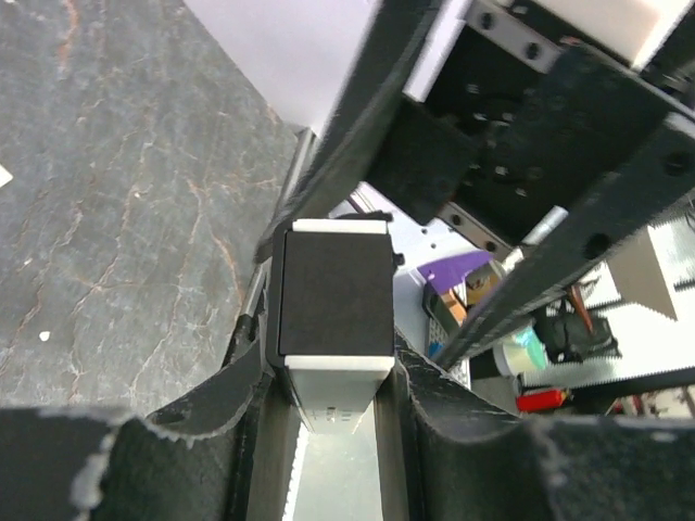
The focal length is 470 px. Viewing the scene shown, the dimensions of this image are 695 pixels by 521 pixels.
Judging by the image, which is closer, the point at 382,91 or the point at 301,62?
the point at 382,91

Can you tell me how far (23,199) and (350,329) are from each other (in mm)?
360

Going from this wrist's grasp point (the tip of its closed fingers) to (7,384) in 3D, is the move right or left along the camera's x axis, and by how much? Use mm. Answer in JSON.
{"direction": "left", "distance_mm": 215}

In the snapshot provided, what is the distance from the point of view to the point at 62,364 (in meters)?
0.327

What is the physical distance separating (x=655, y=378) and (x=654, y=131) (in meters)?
3.661

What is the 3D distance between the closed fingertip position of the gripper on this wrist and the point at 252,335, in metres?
0.368

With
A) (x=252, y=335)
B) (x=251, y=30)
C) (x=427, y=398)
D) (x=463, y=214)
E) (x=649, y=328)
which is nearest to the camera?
(x=427, y=398)

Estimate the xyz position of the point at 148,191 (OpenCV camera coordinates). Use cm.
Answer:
(-19.2, -6.6, 44.5)

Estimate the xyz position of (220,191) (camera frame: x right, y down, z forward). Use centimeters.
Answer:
(-14.5, -7.9, 53.4)

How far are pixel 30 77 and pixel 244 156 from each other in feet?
0.829

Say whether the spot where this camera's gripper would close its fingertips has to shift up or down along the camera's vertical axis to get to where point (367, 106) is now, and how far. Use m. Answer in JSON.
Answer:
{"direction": "up", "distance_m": 0.076}

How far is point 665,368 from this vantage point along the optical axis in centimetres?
303.2

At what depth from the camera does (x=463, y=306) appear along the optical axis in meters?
1.035

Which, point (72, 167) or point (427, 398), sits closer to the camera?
point (427, 398)

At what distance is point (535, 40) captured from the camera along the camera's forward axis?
16.3cm

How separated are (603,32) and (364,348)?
14.3cm

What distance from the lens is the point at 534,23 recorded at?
16.5 centimetres

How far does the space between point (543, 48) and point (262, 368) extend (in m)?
0.145

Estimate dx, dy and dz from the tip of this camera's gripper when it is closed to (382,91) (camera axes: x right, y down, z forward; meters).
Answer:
(0.018, -0.081, 0.022)

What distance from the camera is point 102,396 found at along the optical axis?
344mm

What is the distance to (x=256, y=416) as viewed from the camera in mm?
71

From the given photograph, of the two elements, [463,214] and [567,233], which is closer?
[567,233]

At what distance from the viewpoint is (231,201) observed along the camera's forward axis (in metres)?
0.545

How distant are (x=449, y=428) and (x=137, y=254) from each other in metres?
0.401

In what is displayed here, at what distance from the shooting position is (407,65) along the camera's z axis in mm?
170

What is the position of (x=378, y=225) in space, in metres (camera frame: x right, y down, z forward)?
(0.006, -0.007, 0.091)

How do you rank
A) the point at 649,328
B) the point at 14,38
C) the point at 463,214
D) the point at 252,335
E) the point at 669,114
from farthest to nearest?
the point at 649,328 → the point at 252,335 → the point at 14,38 → the point at 463,214 → the point at 669,114
